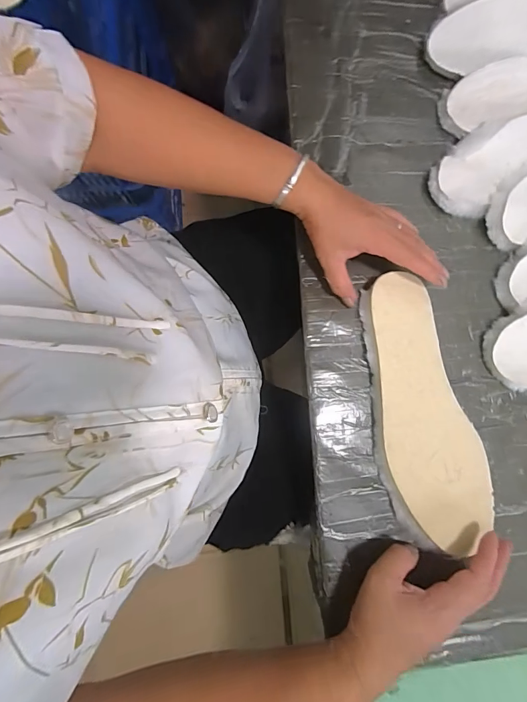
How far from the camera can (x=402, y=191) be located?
40.6cm

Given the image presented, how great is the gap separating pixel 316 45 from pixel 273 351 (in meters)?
0.396

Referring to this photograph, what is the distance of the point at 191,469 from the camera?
0.270m

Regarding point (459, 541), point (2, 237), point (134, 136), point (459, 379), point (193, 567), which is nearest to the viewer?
point (2, 237)

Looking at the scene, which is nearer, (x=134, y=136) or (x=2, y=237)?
(x=2, y=237)

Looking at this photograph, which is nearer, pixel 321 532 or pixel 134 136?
pixel 134 136

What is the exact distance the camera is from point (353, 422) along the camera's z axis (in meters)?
0.383

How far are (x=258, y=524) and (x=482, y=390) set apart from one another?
0.388m

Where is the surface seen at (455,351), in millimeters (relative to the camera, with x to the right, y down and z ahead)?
(210, -3, 394)

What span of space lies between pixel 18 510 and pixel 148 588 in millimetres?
675

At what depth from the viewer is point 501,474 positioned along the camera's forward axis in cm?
38.4

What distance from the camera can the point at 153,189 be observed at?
3.008 ft

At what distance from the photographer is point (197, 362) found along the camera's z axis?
0.269 m

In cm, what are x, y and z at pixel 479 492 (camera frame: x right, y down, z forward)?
(20.6, 13.1, 35.6)

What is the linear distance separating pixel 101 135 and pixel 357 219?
22.6 centimetres

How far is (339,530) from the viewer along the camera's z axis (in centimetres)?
37.2

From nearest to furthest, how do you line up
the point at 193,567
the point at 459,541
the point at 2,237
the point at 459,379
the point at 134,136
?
the point at 2,237 → the point at 134,136 → the point at 459,541 → the point at 459,379 → the point at 193,567

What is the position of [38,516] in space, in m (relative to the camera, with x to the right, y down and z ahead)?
(-0.109, 0.079, 0.205)

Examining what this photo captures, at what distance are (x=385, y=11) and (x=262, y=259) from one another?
0.349 meters

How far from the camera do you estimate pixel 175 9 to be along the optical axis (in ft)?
2.704

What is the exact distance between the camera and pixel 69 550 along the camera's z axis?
21.3 cm

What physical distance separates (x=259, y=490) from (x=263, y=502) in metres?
0.018
